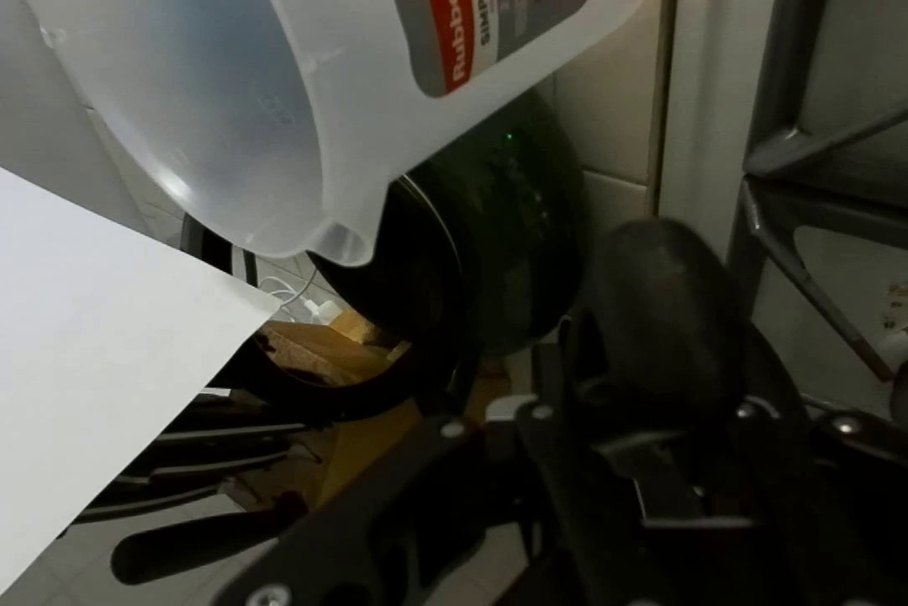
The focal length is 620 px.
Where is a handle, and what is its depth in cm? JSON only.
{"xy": [177, 548], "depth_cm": 36.6}
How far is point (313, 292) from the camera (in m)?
0.744
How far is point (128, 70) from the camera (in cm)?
21.5
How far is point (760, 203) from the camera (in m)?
0.319
